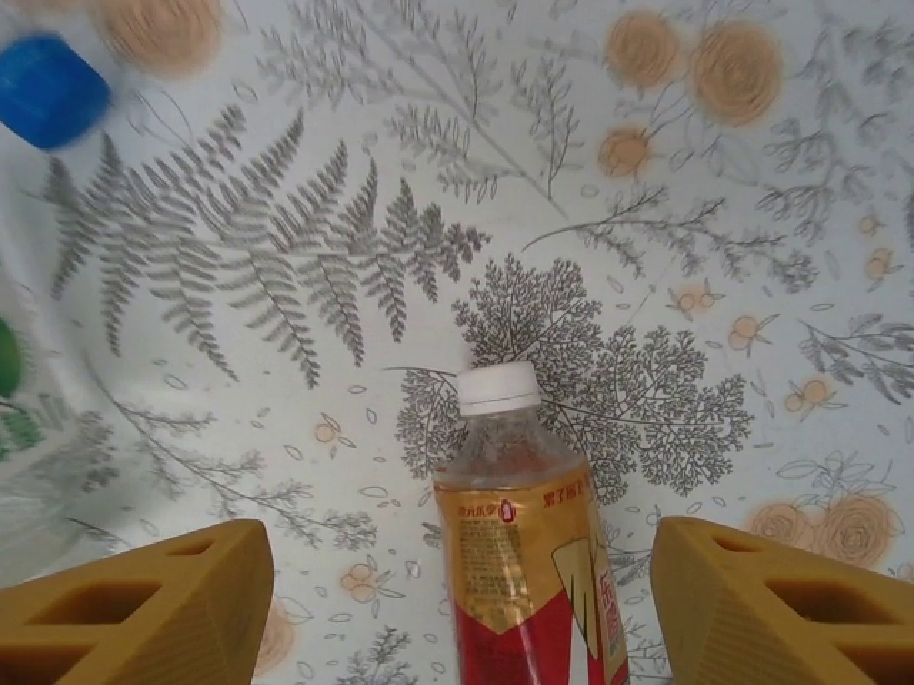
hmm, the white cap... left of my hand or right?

Right, that's it.

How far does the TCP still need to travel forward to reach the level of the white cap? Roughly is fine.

Looks like 10 centimeters.

